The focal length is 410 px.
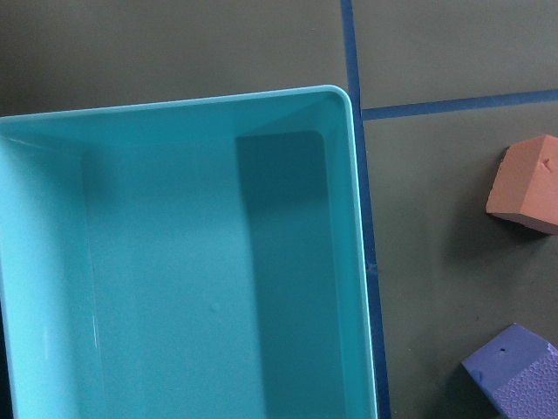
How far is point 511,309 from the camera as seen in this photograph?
35.8 centimetres

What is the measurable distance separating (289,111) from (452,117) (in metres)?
0.16

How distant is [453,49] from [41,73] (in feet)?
1.21

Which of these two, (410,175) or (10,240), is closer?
(10,240)

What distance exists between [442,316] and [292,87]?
24.3 centimetres

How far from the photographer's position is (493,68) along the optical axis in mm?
353

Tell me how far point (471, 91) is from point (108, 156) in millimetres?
326

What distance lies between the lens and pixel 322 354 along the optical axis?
364 millimetres

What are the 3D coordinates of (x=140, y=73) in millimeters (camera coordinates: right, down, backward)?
(-125, -124, -364)

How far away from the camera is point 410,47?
1.164ft

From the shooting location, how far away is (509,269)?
35.7 centimetres

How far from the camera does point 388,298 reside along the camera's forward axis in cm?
36.2

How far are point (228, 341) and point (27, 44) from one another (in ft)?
1.07

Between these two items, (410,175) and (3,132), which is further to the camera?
(410,175)

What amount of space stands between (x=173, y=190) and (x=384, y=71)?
0.21 meters

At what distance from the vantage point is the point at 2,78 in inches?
14.55

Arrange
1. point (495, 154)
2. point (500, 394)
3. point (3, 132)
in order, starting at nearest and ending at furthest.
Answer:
point (3, 132)
point (500, 394)
point (495, 154)

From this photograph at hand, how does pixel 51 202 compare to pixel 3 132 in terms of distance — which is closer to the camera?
pixel 3 132

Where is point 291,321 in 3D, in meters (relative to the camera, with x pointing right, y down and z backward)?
(0.011, 0.098, -0.364)

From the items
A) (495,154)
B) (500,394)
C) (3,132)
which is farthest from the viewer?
(495,154)

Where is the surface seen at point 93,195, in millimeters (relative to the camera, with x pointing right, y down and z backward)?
(-168, -15, -367)

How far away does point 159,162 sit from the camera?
14.34 inches

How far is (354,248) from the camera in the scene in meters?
0.28
